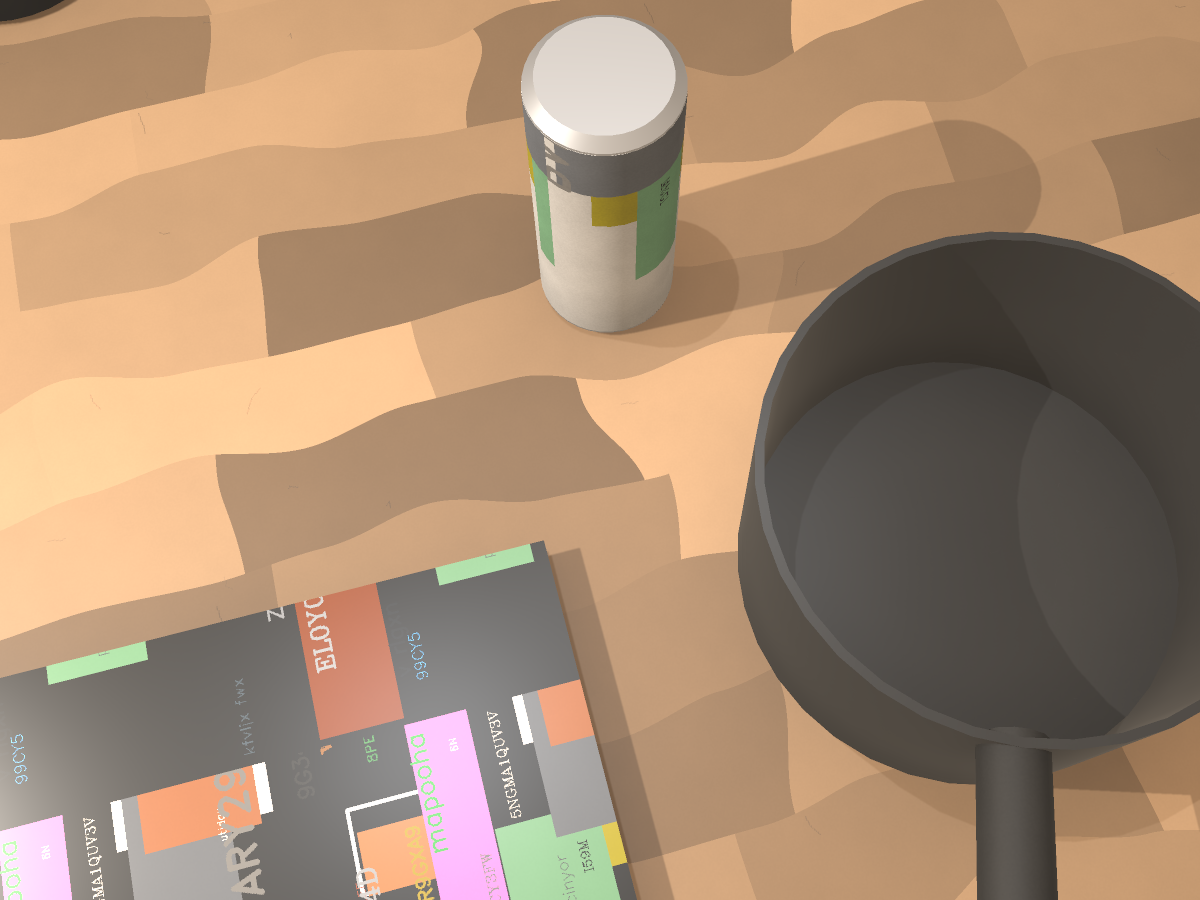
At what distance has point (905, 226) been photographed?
56.7 centimetres

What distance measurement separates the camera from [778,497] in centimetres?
52.1

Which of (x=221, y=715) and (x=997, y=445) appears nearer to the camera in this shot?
(x=221, y=715)

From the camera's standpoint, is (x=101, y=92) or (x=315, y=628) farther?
(x=101, y=92)

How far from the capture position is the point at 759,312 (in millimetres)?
553

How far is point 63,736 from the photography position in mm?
481

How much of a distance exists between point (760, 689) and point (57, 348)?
1.007 ft

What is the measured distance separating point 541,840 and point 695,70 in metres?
0.328

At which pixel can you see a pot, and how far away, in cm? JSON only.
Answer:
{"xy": [984, 522], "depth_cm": 51.6}

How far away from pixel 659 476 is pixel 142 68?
291 millimetres

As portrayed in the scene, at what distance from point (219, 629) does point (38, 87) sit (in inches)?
10.45

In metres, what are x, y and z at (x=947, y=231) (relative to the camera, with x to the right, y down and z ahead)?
(0.142, -0.090, 0.566)

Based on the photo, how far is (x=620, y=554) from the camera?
517mm

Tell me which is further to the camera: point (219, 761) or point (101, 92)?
point (101, 92)

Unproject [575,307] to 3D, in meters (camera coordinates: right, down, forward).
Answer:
(-0.009, -0.055, 0.532)

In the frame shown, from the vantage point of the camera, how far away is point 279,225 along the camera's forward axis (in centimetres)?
57.0

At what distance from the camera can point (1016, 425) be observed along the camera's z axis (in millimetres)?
530

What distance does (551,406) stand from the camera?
53.9 cm
